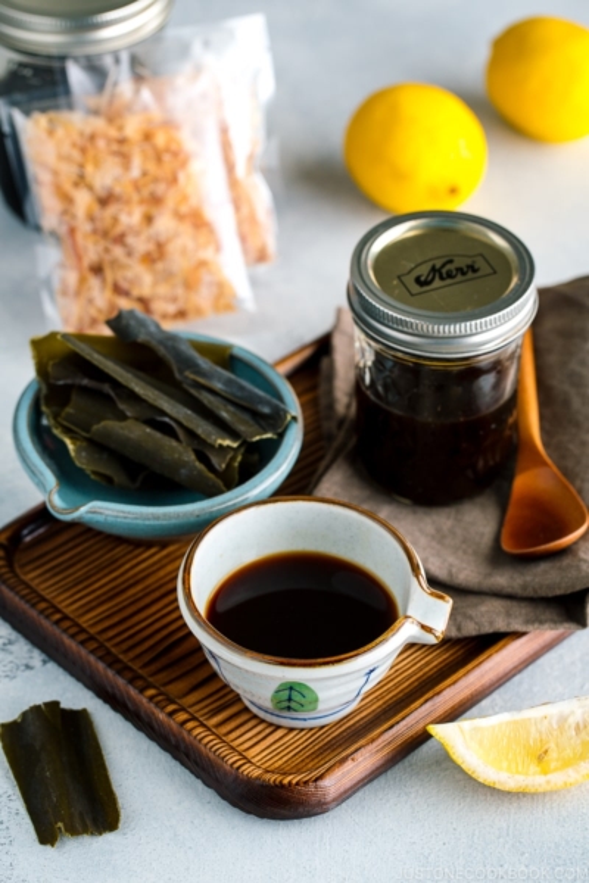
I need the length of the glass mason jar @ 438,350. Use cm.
Around 12 centimetres long.
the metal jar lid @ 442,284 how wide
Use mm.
About 73 millimetres.
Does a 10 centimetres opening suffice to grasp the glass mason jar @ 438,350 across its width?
yes
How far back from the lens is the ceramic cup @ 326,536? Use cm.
Roughly 68 centimetres.
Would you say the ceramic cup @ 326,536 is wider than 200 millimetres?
no
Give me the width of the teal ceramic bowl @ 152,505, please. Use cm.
Something like 11 centimetres.
